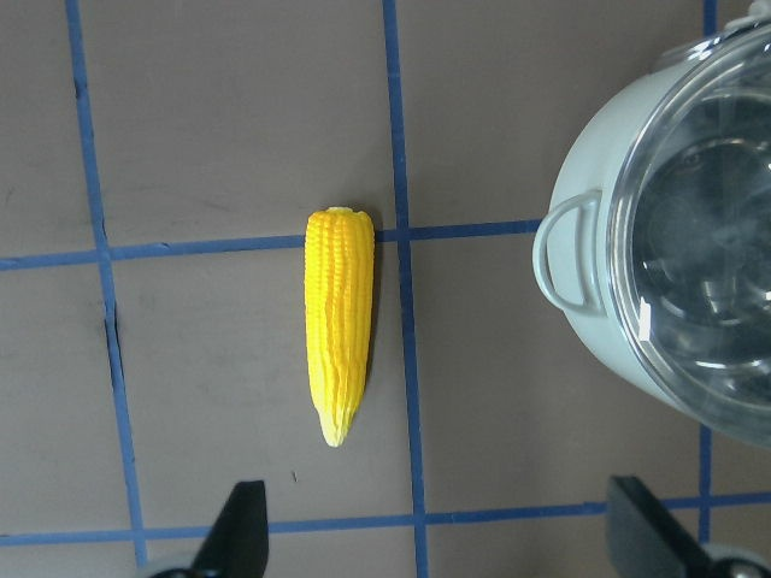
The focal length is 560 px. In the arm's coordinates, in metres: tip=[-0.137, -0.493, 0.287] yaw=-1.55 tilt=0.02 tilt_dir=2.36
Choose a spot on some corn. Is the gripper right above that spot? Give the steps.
Corn: pixel (341, 234)
Where the gripper would land: (410, 318)
Gap right in the picture ≈ -0.050 m
Gap up in the picture ≈ 0.069 m
Picture right, in the arm's axes = (cos(yaw), sin(yaw)) = (cos(-1.55), sin(-1.55)) = (0.021, -1.000)
Picture up, in the arm's axes = (-sin(yaw), cos(yaw)) = (1.000, 0.021)
Move = gap right × picture right + gap up × picture up = -0.050 × (0.021, -1.000) + 0.069 × (1.000, 0.021) = (0.068, 0.051) m
New position = tip + move = (-0.137, -0.493) + (0.068, 0.051) = (-0.069, -0.442) m
Length of the move = √(0.068² + 0.051²) = 0.085 m
Lined up (within 0.02 m)? 0.085 ≥ 0.02, so no
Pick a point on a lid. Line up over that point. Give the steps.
Lid: pixel (689, 237)
Where the gripper would land: (410, 318)
Gap right in the picture ≈ 0.199 m
Gap up in the picture ≈ 0.064 m
Picture right, in the arm's axes = (cos(yaw), sin(yaw)) = (cos(-1.55), sin(-1.55)) = (0.021, -1.000)
Picture up, in the arm's axes = (-sin(yaw), cos(yaw)) = (1.000, 0.021)
Move = gap right × picture right + gap up × picture up = 0.199 × (0.021, -1.000) + 0.064 × (1.000, 0.021) = (0.068, -0.198) m
New position = tip + move = (-0.137, -0.493) + (0.068, -0.198) = (-0.069, -0.691) m
Length of the move = √(0.068² + (-0.198)²) = 0.209 m
Lined up before moving (within 0.02 m)? 0.209 ≥ 0.02, so no
